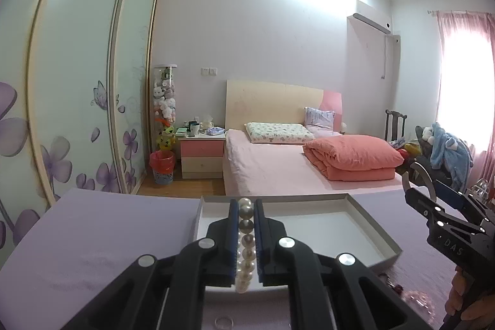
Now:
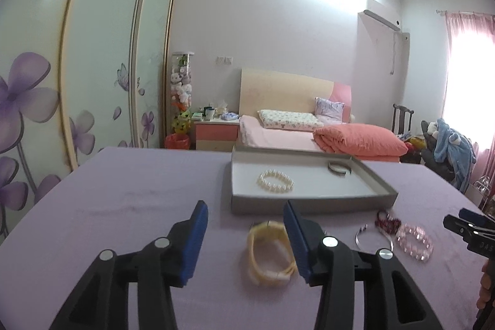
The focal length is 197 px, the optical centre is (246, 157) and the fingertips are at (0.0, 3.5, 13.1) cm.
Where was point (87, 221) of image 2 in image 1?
[48, 295]
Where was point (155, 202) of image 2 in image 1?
[110, 277]
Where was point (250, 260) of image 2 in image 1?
out of view
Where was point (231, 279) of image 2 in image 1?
out of view
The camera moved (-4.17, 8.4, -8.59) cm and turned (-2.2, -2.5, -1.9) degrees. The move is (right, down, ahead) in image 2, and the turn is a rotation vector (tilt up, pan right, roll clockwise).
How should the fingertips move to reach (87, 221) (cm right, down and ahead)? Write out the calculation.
Match in image 1: (48, 295)
Lens distortion: too large to triangulate
Depth ≈ 21.1 cm
Right of the camera ≈ -24.0 cm
Down from the camera ≈ 9.7 cm
Offset = (right, down, depth) − fingertips = (-24.0, 9.7, 21.1) − (0.0, 3.5, 13.1) = (-24.0, 6.2, 8.0) cm
Would closing now pinch that exact spot? no
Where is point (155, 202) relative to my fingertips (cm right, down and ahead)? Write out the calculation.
Match in image 1: (110, 277)
Lens distortion: too large to triangulate
Depth ≈ 28.9 cm
Right of the camera ≈ -14.8 cm
Down from the camera ≈ 7.3 cm
Offset = (right, down, depth) − fingertips = (-14.8, 7.3, 28.9) − (0.0, 3.5, 13.1) = (-14.8, 3.8, 15.8) cm
Would closing now pinch that exact spot? no
